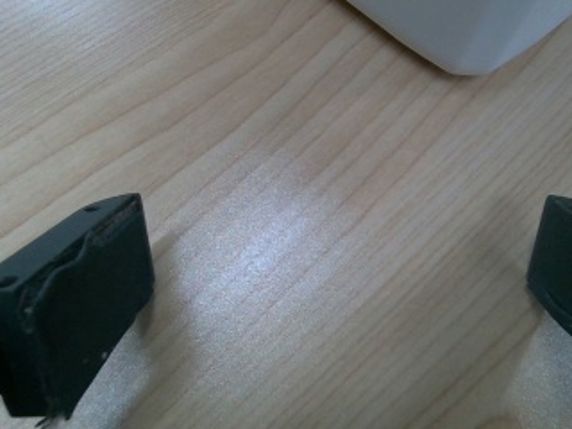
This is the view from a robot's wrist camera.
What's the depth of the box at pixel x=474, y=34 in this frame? Looks like 10.0 centimetres.
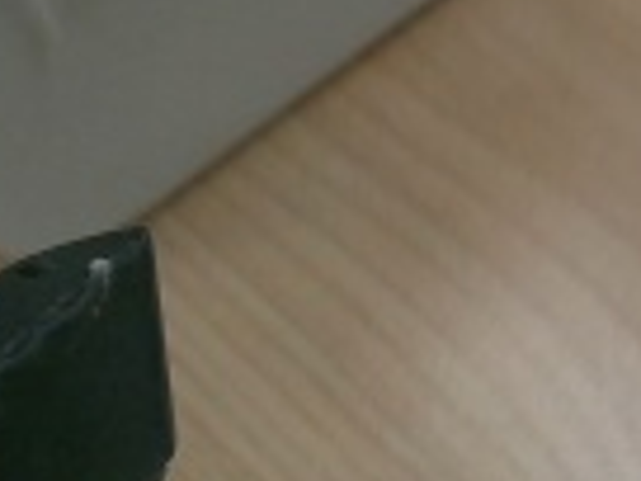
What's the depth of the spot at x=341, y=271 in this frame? Looks like 21.9 centimetres.
